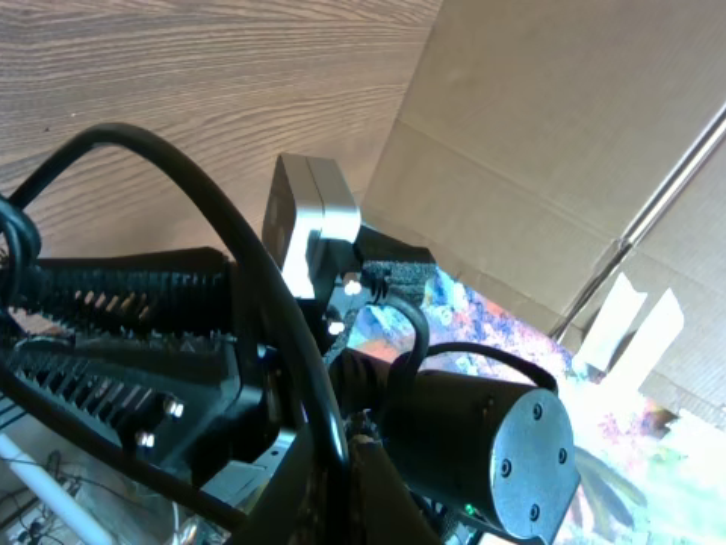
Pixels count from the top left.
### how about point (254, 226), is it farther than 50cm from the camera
Yep.

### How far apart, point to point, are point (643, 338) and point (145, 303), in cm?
86.6cm.

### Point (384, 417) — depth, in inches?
8.9in.

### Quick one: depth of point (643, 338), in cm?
84.6cm.

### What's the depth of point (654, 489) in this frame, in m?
0.948m.

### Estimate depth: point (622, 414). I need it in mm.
918mm.

